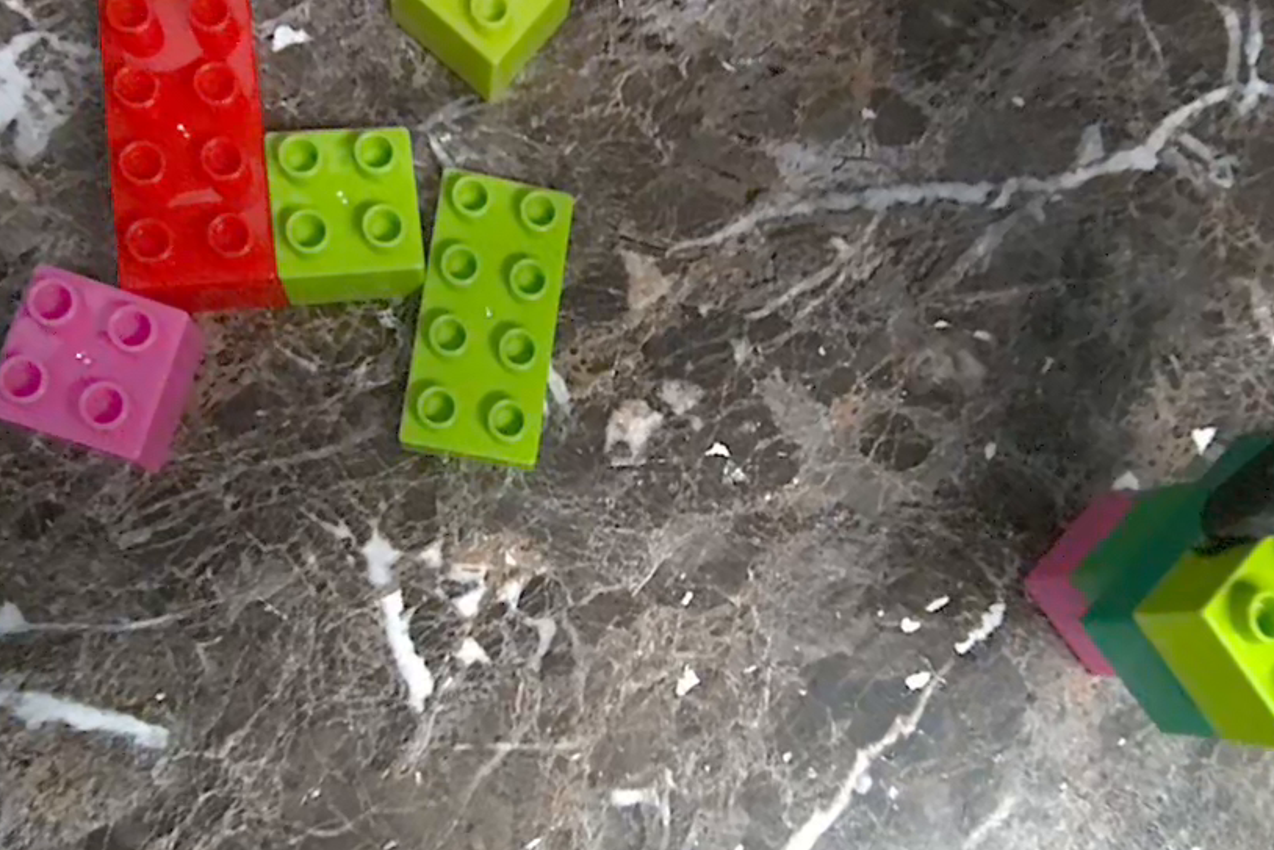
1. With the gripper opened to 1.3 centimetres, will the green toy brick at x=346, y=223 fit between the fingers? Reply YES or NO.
NO
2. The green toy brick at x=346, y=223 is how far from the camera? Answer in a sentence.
The distance between the lens and the green toy brick at x=346, y=223 is 23.5 centimetres.
